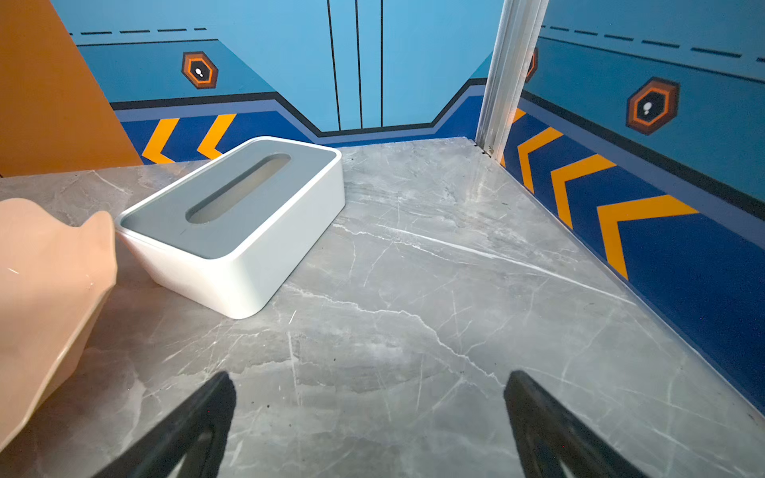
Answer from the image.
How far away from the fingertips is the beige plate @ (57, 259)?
11.1 inches
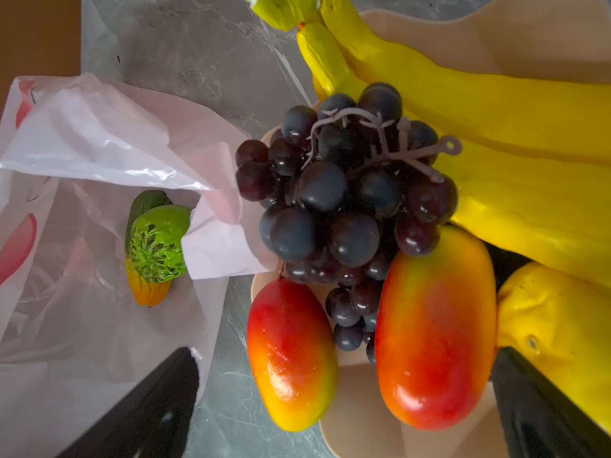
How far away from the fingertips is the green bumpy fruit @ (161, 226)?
10.8 inches
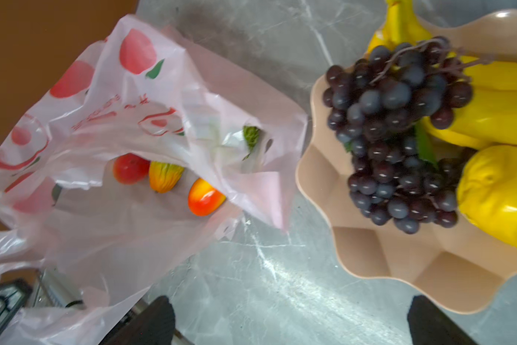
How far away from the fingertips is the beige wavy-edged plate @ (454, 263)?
8.1 inches
